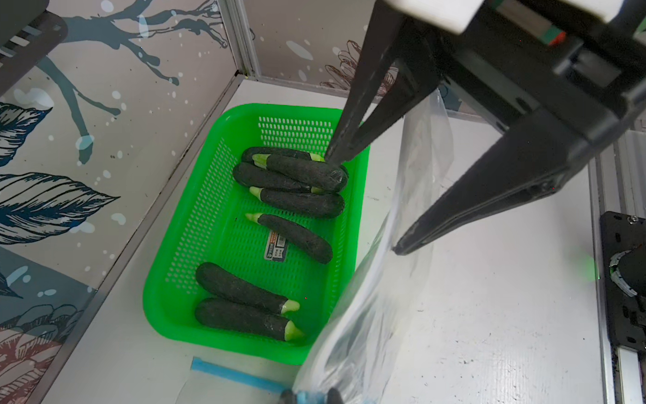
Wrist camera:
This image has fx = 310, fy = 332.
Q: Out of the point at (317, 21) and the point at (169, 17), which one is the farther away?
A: Farther: the point at (317, 21)
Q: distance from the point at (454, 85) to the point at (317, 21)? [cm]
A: roughly 55.2 centimetres
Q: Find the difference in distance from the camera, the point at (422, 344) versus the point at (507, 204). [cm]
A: 28.0 centimetres, approximately.
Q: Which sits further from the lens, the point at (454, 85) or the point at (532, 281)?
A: The point at (532, 281).
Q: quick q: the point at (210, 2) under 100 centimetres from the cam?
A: Yes
